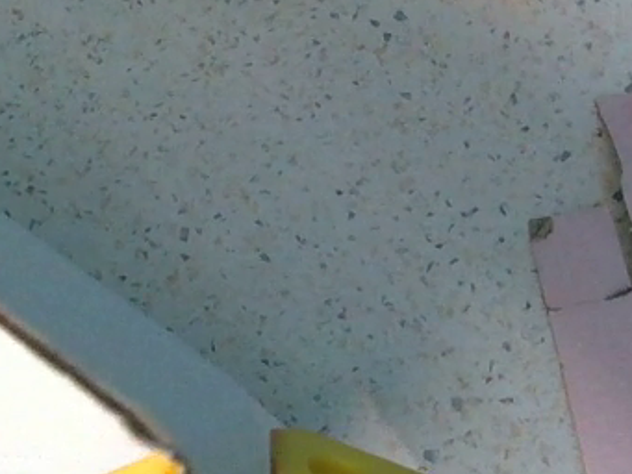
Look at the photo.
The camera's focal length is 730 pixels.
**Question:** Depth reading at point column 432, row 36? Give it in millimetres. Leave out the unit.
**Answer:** 248

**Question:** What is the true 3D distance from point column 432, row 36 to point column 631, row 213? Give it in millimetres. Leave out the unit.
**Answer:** 85

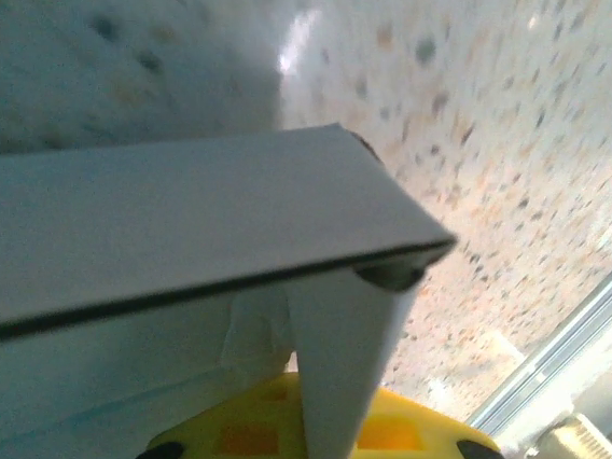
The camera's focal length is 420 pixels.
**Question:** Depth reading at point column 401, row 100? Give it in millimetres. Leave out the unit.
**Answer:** 68

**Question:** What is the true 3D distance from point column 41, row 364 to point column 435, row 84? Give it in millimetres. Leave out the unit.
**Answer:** 76

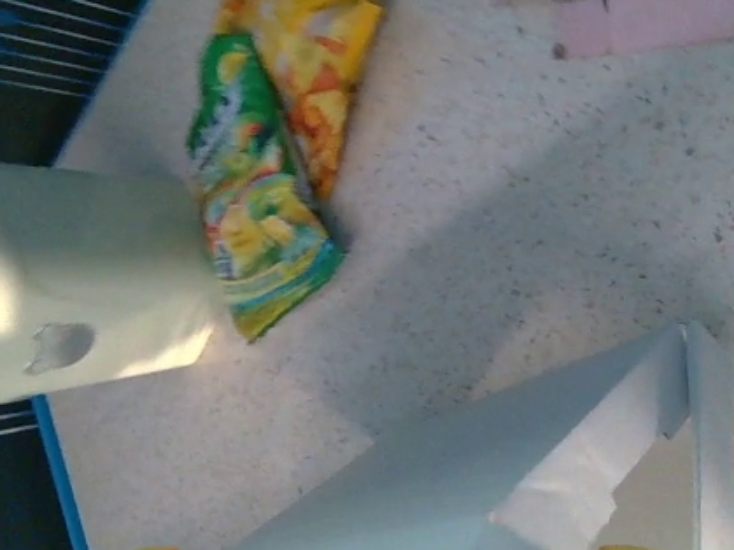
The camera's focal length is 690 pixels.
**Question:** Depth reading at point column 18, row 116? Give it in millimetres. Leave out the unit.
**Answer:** 671

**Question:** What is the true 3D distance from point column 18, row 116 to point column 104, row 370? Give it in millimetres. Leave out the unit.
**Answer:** 324

